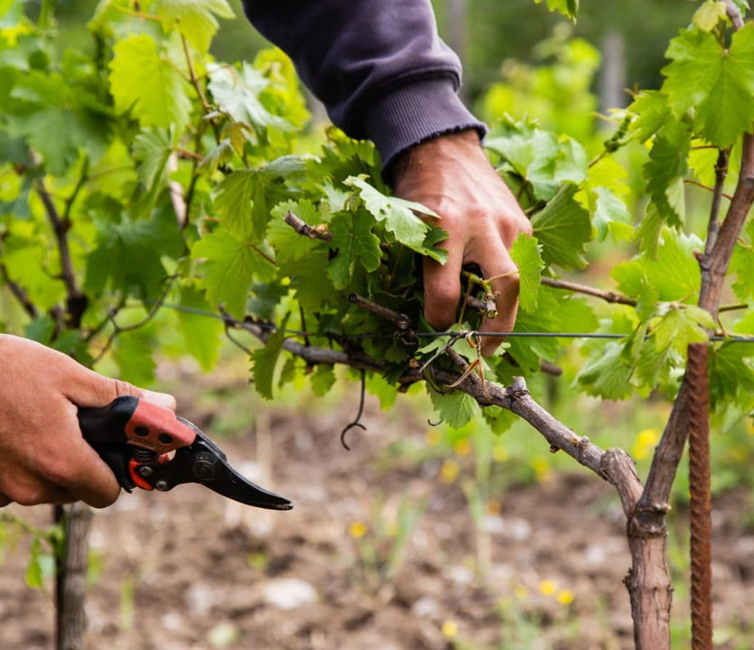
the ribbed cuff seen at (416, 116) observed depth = 843 mm
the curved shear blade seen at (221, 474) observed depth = 800 mm
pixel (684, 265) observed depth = 792 mm
